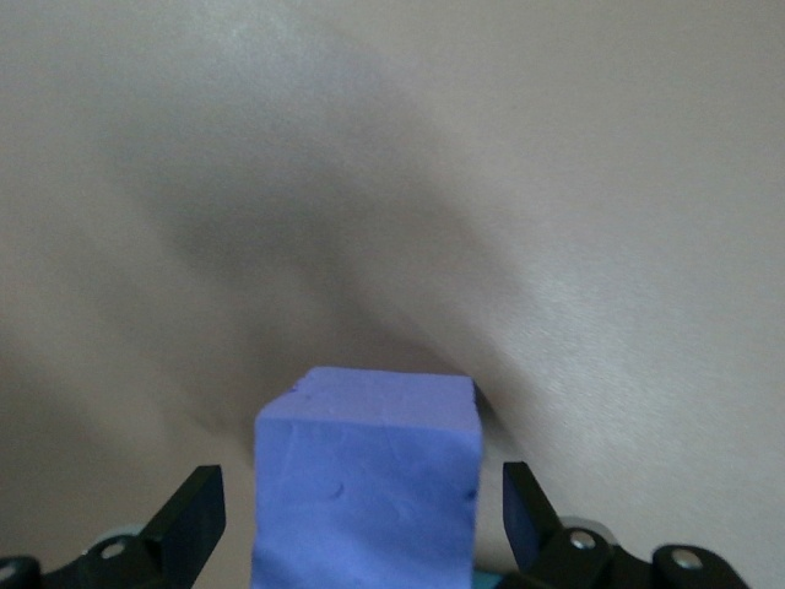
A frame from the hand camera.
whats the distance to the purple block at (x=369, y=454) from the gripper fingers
I'd put it at 45 mm.
